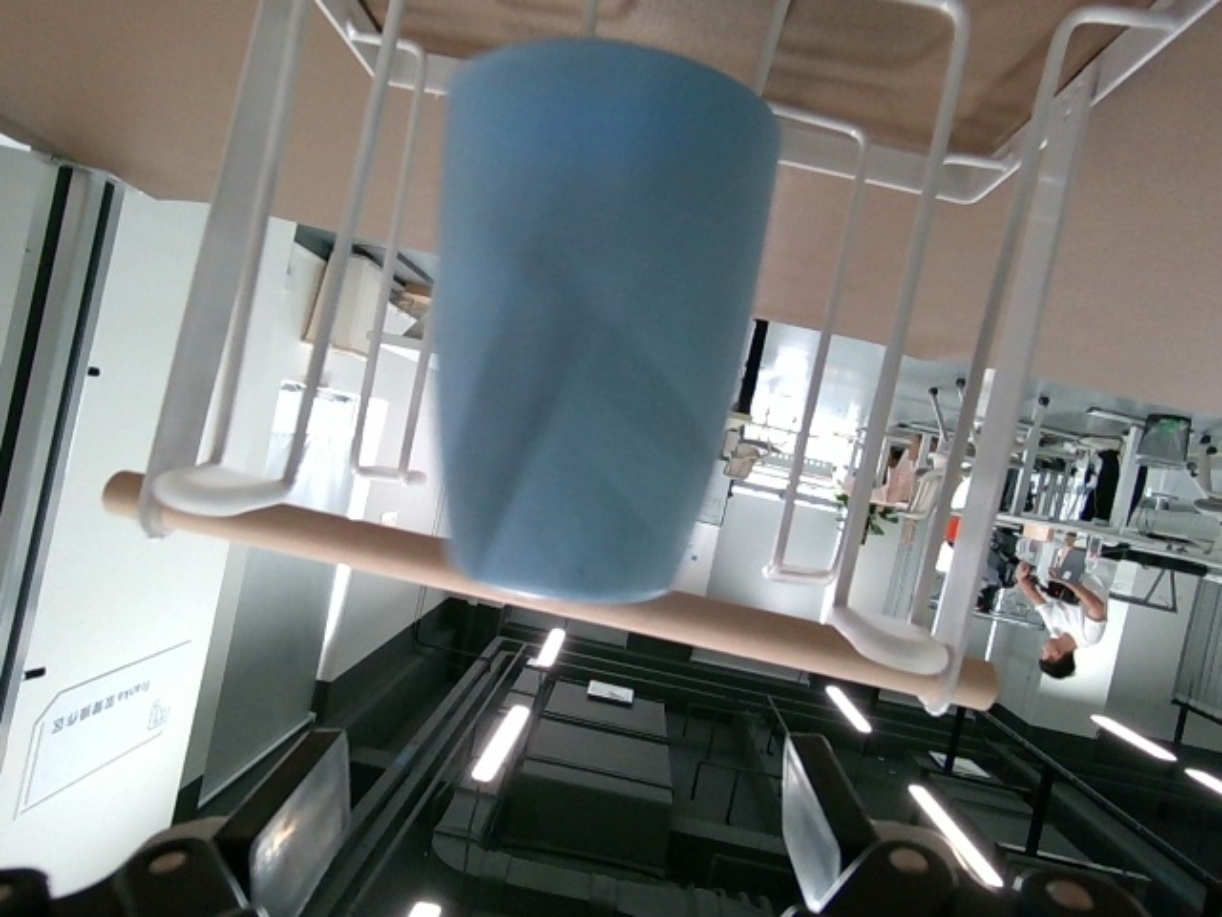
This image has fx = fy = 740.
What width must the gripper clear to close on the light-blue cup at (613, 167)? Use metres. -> 0.065 metres or so.
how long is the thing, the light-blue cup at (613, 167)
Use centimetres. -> My estimate is 10.1 centimetres.
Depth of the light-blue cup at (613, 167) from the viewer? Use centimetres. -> 12.8 centimetres or so.
